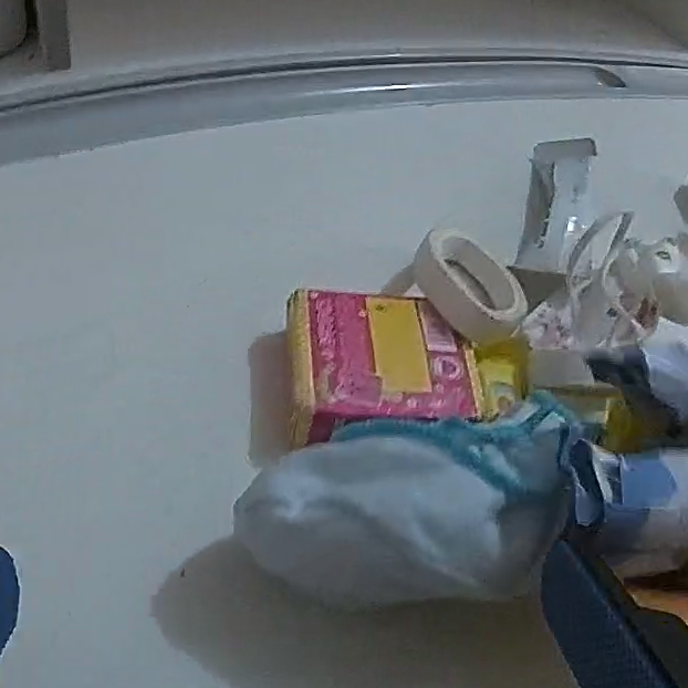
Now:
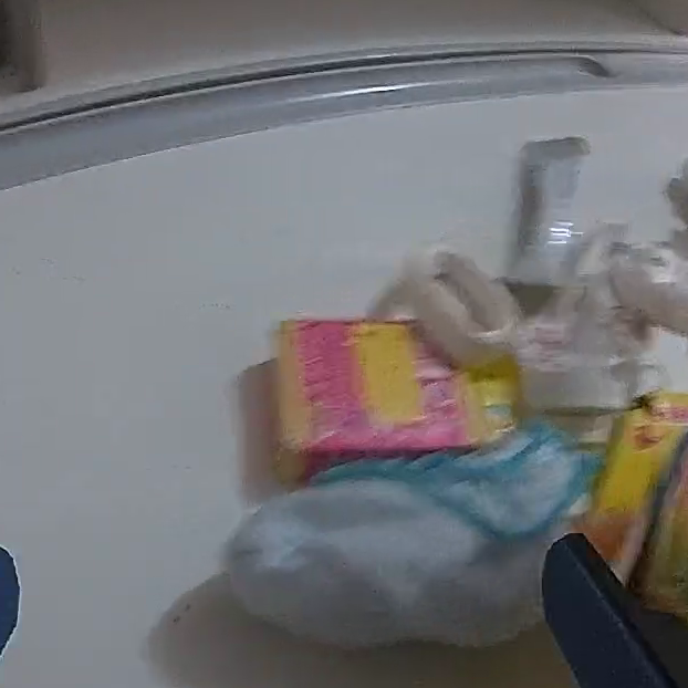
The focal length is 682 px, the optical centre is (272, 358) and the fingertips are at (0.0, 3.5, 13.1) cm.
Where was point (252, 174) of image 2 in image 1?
[271, 158]
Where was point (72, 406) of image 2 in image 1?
[89, 368]
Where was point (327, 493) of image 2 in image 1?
[344, 448]
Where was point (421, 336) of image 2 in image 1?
[431, 313]
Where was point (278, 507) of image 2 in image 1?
[294, 462]
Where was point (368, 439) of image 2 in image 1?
[379, 405]
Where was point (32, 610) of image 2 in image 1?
[37, 590]
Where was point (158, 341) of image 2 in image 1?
[176, 307]
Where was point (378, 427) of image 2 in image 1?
[388, 394]
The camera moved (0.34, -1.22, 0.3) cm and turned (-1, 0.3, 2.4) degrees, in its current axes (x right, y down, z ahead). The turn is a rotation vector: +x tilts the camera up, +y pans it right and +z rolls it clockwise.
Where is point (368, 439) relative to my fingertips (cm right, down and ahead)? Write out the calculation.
In image 1: (379, 405)
Lens distortion: small
With the camera's turn undone = (379, 405) rotated by (1, -0.3, -2.4) degrees = (377, 389)
Parallax in y = 389 - 439 = -50 px
Pixels from centre = 389 - 358 = 31 px
Depth = (focal length · move down - pixels from centre · move ahead) / parallax = (682 · (-1.22) - 31 · 0.3) / (-50) = (-832.04 - 9.3) / (-50) = -841.34 / (-50) = 16.8 cm
Right of the camera = (x - centre x) · depth / focal length = (368 - 272) · 16.8 / 682 = 2.4 cm
Down from the camera = (y - centre y) · depth / focal length = (439 - 358) · 16.8 / 682 = 2.0 cm
Offset = (right, down, depth) - fingertips = (2.4, 2.0, 16.8) - (0.0, 3.5, 13.1) = (2.4, -1.5, 3.7) cm
Is that point where the fingertips would close? no
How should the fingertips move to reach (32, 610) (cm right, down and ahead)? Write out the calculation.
In image 1: (37, 590)
Lens distortion: too large to triangulate
Estimated depth ≈ 14.9 cm
Right of the camera ≈ -5.8 cm
Down from the camera ≈ 6.1 cm
Offset = (right, down, depth) - fingertips = (-5.8, 6.1, 14.9) - (0.0, 3.5, 13.1) = (-5.8, 2.6, 1.8) cm
Is that point where the fingertips would close? no
